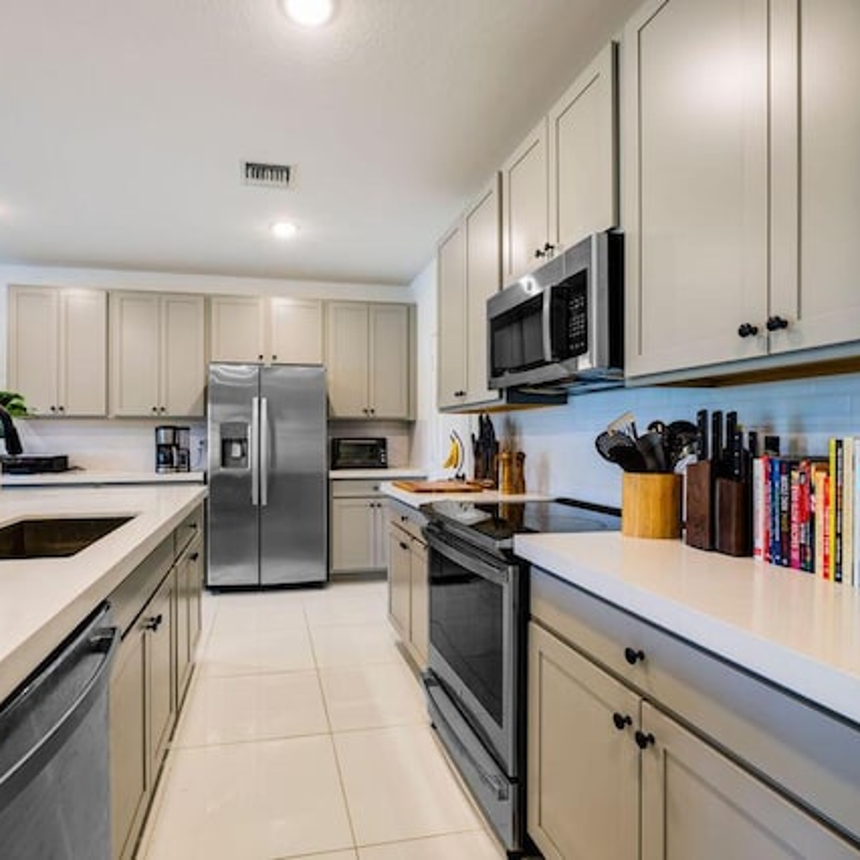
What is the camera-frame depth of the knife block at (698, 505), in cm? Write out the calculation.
Opposite edges: (698, 460), (698, 549)
Actual size across the line of sight ≈ 22.7 cm
Size in pixels = 549 − 460 = 89 px
Focal length ≈ 550 px
Distance = focal length × actual size / size in pixels = 550 × 22.7 / 89 = 140.3 cm
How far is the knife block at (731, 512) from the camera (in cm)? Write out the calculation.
Opposite edges: (734, 478), (733, 556)
Actual size across the line of sight ≈ 18.9 cm
Size in pixels = √((734 − 733)² + (556 − 478)²) = 78 px
Distance = focal length × actual size / size in pixels = 550 × 18.9 / 78 = 133.3 cm
